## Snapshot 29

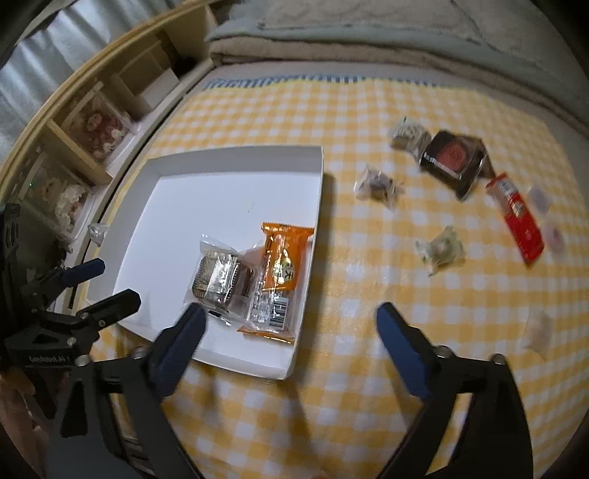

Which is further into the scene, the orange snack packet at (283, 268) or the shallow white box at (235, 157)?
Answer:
the shallow white box
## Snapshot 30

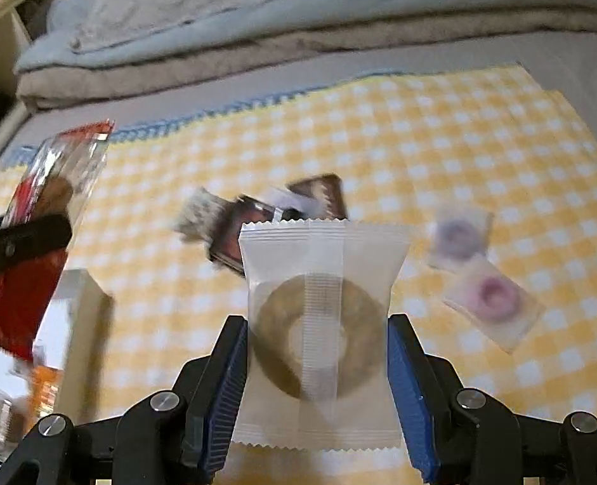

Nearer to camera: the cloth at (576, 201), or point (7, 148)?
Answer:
the cloth at (576, 201)
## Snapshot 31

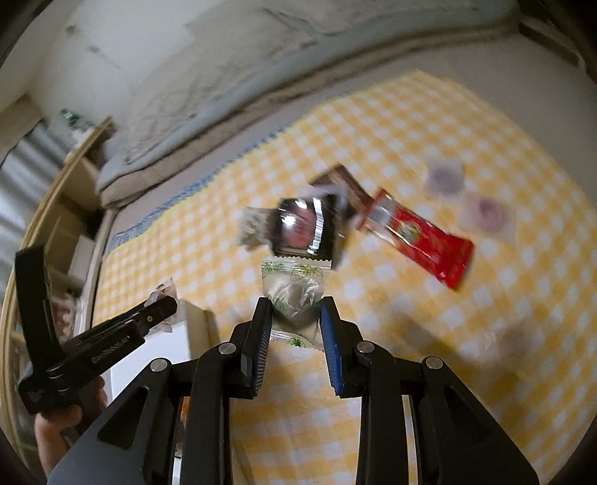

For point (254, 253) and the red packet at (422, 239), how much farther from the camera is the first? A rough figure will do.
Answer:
12 centimeters
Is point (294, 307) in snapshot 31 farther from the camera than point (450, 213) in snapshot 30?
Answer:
no
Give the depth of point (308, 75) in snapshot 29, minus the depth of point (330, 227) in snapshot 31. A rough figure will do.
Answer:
19 centimeters
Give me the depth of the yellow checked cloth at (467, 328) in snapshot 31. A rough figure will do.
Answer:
16 centimeters
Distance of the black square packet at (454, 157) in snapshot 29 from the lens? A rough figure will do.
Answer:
23 centimeters
